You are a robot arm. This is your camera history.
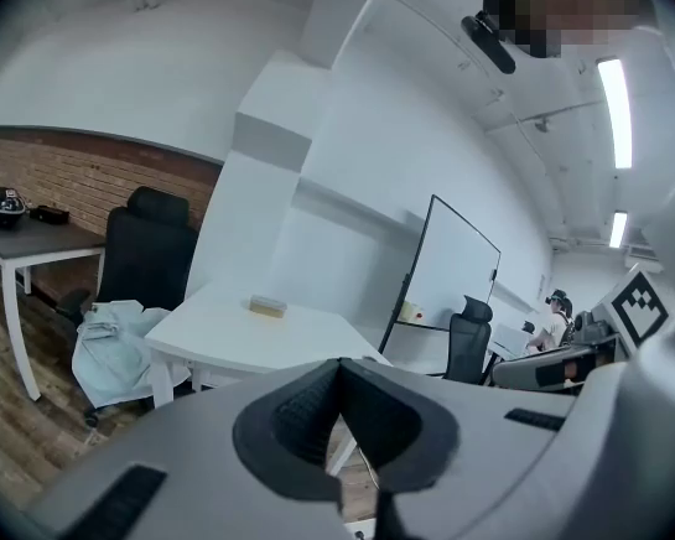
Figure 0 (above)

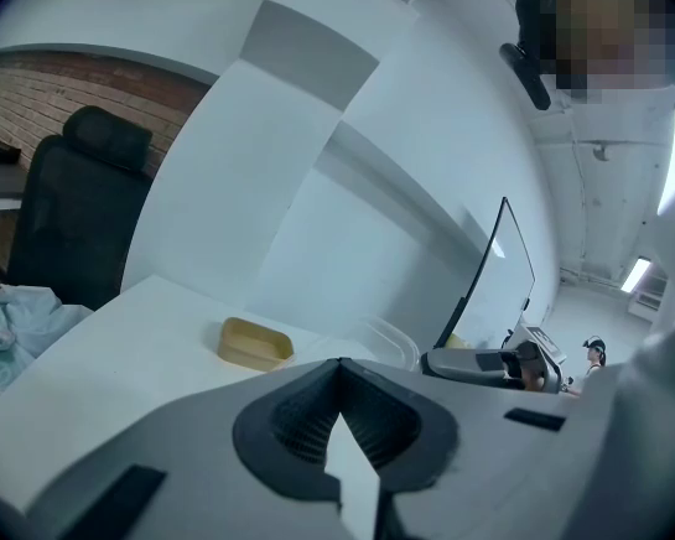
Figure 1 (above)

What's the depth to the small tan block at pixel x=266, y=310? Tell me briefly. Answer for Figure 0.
The camera is separated from the small tan block at pixel x=266, y=310 by 750 mm.
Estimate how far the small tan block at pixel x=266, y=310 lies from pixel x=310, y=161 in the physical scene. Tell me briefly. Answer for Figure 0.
The estimated distance from the small tan block at pixel x=266, y=310 to pixel x=310, y=161 is 846 mm.
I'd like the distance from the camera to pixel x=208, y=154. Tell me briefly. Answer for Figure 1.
Pixel x=208, y=154 lies at roughly 408 mm from the camera.
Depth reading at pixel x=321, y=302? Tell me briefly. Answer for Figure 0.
The camera sees pixel x=321, y=302 at a depth of 1289 mm.
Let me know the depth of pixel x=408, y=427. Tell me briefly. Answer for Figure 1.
The range from the camera to pixel x=408, y=427 is 57 mm.
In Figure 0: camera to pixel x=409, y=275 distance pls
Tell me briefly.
From the lens, pixel x=409, y=275 is about 1136 mm away.
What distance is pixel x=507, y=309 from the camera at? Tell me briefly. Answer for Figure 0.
Measured from the camera, pixel x=507, y=309 is 2129 mm away.
